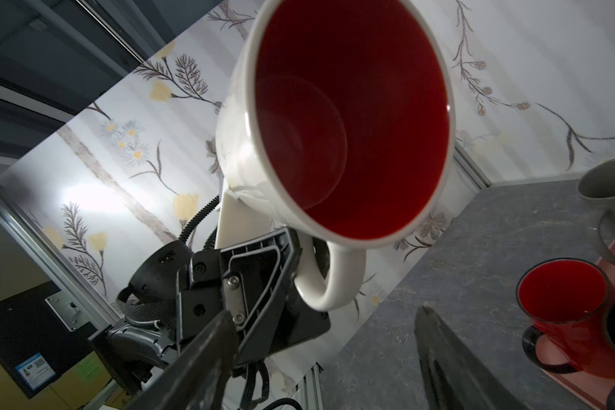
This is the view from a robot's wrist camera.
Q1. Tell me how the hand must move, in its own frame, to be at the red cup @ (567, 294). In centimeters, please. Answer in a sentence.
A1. The hand-frame displacement from the fingertips to the red cup @ (567, 294) is 31 centimeters right, 17 centimeters down and 16 centimeters forward.

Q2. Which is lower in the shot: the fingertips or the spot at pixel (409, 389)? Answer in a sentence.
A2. The spot at pixel (409, 389) is lower in the shot.

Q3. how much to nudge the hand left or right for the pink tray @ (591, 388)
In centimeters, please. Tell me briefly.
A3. Roughly 29 centimeters right for the pink tray @ (591, 388).

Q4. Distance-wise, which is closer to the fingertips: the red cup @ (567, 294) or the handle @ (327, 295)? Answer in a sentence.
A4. That's the handle.

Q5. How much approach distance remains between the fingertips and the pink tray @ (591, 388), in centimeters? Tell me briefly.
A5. Approx. 8 centimeters.

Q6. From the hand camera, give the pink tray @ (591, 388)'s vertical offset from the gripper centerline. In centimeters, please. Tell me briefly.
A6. Approximately 22 centimeters down.

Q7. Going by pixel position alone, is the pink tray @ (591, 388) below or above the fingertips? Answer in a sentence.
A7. In the frame, the pink tray @ (591, 388) is below the fingertips.

